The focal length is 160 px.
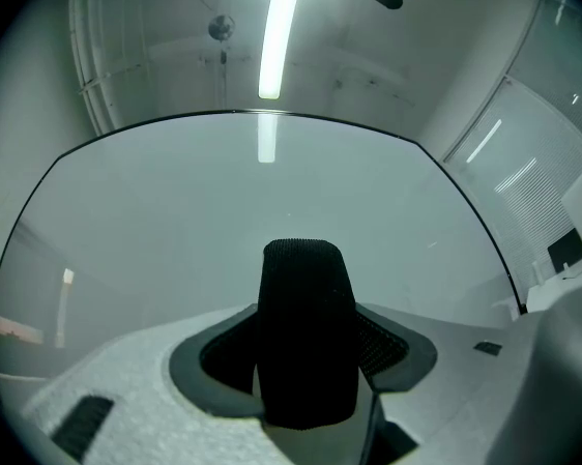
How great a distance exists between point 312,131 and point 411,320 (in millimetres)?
318

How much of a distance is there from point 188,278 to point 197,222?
0.050 meters

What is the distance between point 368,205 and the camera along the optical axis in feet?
0.565

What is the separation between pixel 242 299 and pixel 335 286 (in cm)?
6.6

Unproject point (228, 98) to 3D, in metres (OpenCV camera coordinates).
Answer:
(-0.736, -1.492, 1.384)

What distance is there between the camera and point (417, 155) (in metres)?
0.313

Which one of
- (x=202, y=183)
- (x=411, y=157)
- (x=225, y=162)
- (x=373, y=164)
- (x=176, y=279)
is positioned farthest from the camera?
(x=411, y=157)

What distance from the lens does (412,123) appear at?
4.691 feet

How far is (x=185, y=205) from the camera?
13.7 centimetres

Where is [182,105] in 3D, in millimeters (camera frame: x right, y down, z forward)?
(-1269, -1433, 1299)

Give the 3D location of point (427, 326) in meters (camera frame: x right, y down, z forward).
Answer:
(0.127, 0.091, 0.103)

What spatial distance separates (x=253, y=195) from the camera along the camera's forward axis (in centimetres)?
15.5

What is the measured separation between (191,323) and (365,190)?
0.226 m

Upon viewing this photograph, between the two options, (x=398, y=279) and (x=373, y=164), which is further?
(x=373, y=164)

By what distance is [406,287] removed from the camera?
0.404 feet

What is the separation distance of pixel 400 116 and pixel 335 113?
971 mm

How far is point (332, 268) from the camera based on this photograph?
11.1cm

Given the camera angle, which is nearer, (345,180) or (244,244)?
(244,244)

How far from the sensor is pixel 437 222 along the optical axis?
0.599ft

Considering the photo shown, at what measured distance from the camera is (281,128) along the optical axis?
24.3 centimetres

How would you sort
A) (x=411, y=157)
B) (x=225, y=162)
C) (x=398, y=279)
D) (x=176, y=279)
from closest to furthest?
1. (x=176, y=279)
2. (x=398, y=279)
3. (x=225, y=162)
4. (x=411, y=157)

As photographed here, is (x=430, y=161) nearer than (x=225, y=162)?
No

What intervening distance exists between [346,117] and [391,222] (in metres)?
2.336
